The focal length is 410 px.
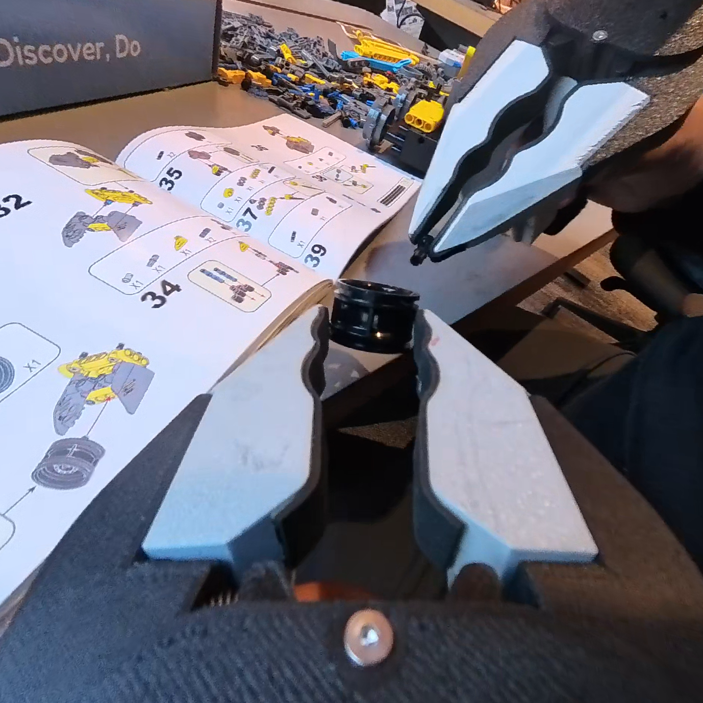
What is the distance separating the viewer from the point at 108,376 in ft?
0.40

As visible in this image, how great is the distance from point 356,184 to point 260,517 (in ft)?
0.85

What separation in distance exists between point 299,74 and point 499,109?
0.30 meters

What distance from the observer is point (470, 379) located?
0.10m

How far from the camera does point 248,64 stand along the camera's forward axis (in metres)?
0.38

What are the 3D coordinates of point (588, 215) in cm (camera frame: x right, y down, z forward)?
(23.7, -13.6, 39.7)

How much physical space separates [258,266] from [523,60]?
0.15 m

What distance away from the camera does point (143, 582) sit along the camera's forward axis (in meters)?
0.06

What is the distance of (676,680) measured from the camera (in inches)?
1.88

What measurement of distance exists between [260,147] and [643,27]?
21.2cm

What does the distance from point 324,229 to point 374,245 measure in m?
0.04

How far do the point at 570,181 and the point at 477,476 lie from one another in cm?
13.7

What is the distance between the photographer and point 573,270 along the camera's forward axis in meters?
1.75

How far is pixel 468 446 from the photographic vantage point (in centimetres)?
8.0

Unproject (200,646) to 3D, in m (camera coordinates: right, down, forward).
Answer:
(-0.018, 0.035, 0.050)

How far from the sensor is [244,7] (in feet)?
1.84

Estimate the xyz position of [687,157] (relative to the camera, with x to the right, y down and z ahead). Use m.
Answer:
(0.178, -0.103, 0.207)

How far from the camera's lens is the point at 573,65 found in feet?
0.58
